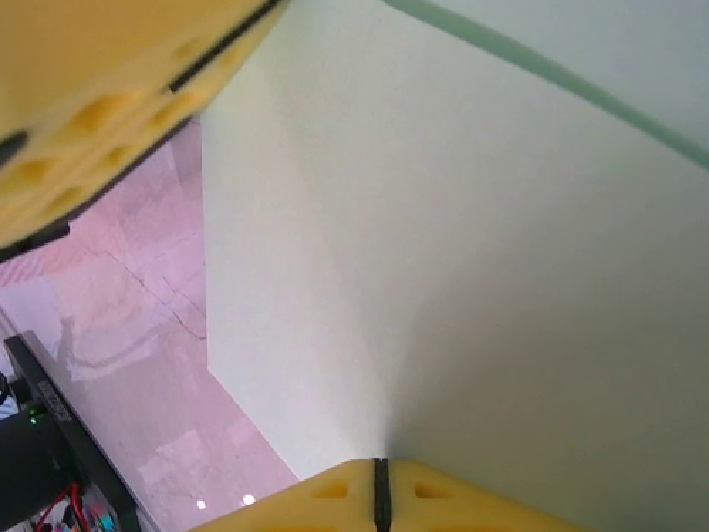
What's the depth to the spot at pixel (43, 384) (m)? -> 0.366 meters
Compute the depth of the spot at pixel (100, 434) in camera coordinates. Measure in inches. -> 11.6 inches
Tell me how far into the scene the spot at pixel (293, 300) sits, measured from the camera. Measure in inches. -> 3.9 inches
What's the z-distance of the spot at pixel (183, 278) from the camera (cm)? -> 13.4 centimeters
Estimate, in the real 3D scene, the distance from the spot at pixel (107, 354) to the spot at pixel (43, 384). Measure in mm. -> 184 millimeters
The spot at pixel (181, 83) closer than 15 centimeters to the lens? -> Yes
